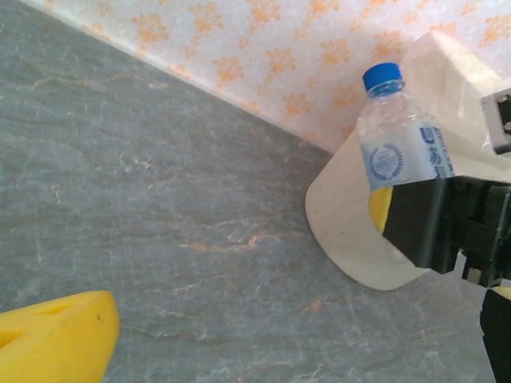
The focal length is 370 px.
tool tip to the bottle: 21.4 cm
